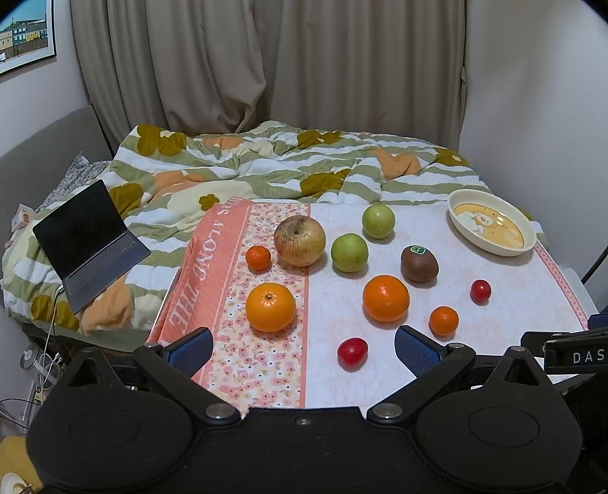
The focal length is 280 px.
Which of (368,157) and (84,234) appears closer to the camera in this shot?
(84,234)

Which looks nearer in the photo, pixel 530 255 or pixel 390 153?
pixel 530 255

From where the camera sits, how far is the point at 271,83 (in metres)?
1.272

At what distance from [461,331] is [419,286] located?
89mm

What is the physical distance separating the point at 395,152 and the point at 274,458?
1.327m

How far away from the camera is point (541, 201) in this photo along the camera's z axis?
795mm

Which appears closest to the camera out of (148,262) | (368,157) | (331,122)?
(148,262)

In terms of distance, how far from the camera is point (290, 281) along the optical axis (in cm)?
39.1

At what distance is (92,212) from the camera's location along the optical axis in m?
0.716

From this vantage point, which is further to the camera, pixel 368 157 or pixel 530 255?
pixel 368 157

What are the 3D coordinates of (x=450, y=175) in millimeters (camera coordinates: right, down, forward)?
(592, -364, 1010)

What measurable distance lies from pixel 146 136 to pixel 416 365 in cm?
130.1

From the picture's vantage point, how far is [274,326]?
0.312 metres

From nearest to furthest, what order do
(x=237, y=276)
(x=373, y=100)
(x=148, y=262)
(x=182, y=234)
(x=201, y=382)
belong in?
1. (x=201, y=382)
2. (x=237, y=276)
3. (x=148, y=262)
4. (x=182, y=234)
5. (x=373, y=100)

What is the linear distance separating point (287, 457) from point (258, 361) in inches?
10.64

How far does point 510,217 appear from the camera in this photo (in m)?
0.486

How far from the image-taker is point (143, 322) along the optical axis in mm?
632

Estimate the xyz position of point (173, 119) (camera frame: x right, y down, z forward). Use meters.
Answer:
(-0.711, -0.787, 1.280)

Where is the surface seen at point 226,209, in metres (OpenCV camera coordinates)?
(-0.147, -0.104, 0.514)

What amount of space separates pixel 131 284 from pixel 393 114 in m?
1.532

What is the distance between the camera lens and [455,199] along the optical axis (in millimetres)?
507

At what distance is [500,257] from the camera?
0.418m

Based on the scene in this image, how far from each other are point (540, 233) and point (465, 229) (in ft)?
1.532
